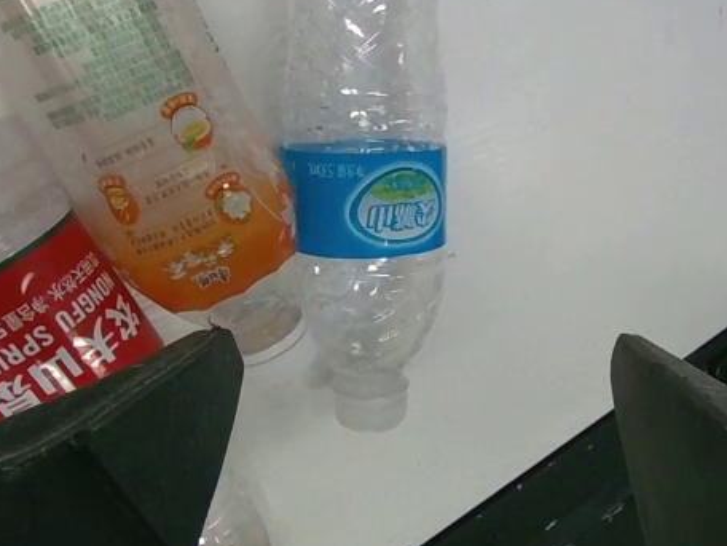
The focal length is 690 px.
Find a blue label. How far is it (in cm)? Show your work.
Location: (367, 193)
Edge pixels: (363, 145), (368, 258)
Size in pixels = sqrt((368 - 363)^2 + (258 - 145)^2) = 113 px
True size: about 4.1 cm
Depth = focal length * true size / size in pixels = 690 * 4.1 / 113 = 25.0 cm
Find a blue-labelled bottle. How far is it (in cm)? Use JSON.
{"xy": [362, 102], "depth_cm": 25.7}
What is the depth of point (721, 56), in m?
0.436
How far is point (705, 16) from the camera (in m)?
0.419
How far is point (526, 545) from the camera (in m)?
0.428
